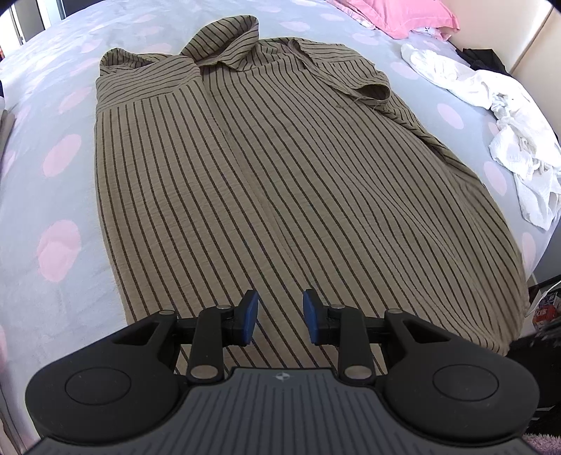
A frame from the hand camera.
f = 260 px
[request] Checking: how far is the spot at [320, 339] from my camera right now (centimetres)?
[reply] 9.3 cm
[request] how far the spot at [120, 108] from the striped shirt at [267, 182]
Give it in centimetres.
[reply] 23.5 cm
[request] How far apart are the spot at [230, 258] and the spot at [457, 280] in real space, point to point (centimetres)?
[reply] 23.6 cm
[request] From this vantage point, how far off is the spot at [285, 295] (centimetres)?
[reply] 20.8 cm
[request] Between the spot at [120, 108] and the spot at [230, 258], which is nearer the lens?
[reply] the spot at [230, 258]
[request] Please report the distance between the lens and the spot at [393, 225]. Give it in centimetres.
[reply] 25.1 cm
